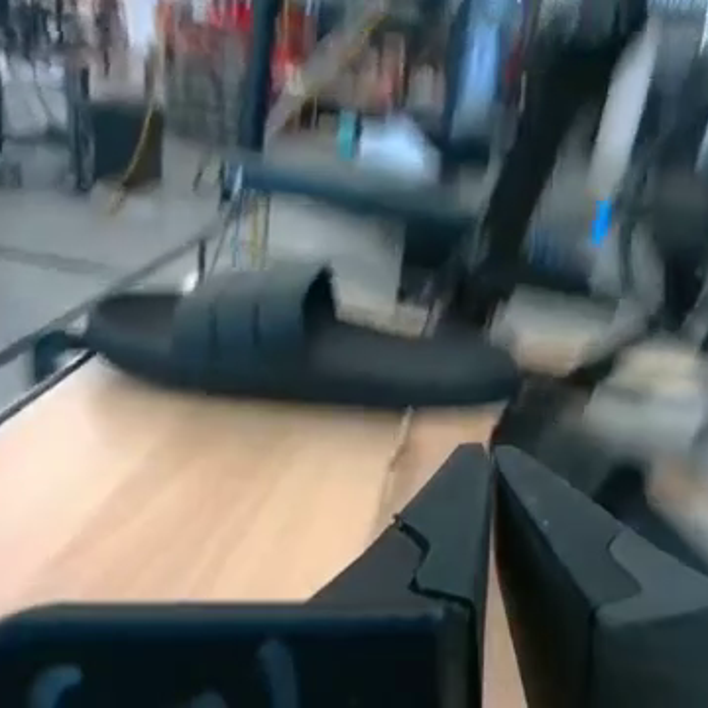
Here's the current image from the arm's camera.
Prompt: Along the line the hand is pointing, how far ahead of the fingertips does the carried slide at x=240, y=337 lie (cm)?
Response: 25.7 centimetres forward.

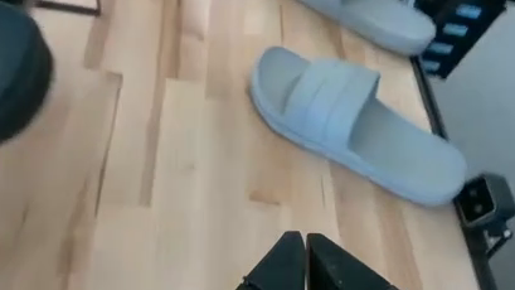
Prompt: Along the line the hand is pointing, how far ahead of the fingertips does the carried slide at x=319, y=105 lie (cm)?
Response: 31.2 centimetres forward.

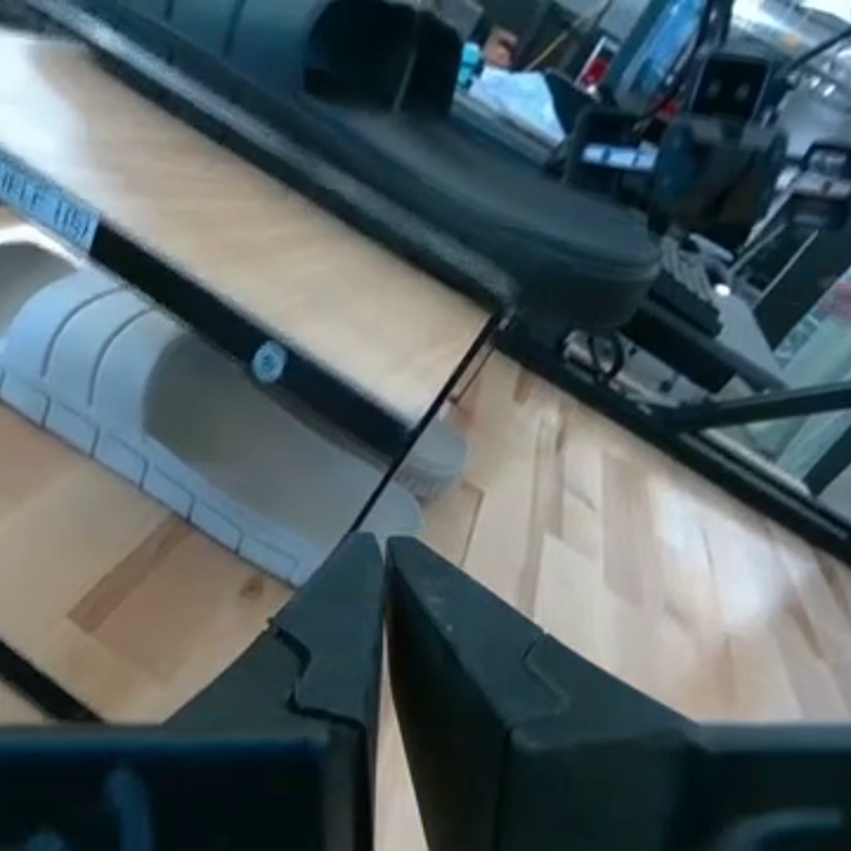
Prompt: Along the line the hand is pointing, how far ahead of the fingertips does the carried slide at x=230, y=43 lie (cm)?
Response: 24.3 centimetres forward.

